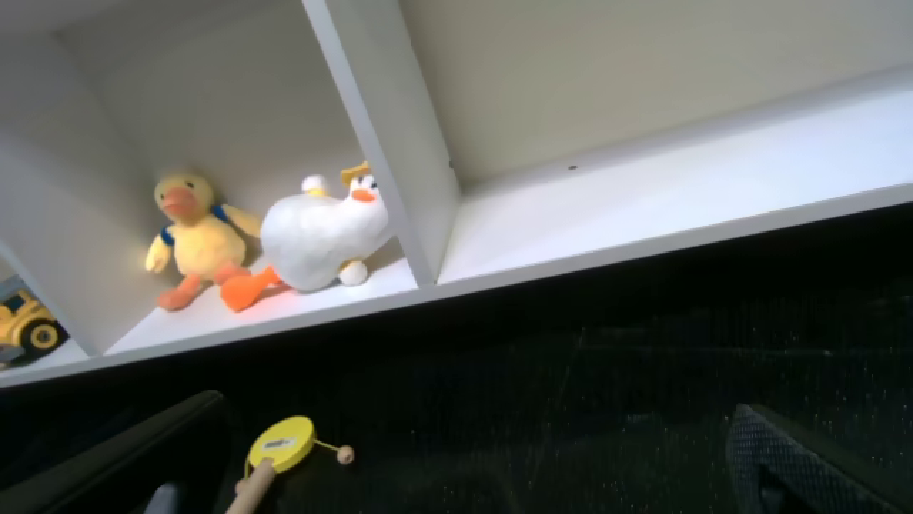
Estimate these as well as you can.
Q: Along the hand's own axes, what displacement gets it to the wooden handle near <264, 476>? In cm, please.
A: Move the gripper 13.4 centimeters left, 21.0 centimeters down and 13.7 centimeters forward.
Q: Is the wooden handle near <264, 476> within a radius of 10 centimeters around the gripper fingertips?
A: Nope
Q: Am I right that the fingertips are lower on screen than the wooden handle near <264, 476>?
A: Nope.
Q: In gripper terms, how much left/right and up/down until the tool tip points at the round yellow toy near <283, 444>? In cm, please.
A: Translate 13.2 centimeters left and 21.4 centimeters down.
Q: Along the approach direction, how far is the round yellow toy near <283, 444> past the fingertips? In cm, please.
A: 16.7 centimeters from the fingertips.
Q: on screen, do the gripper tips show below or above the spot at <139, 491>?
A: The gripper tips appear above the spot at <139, 491> in the shot.
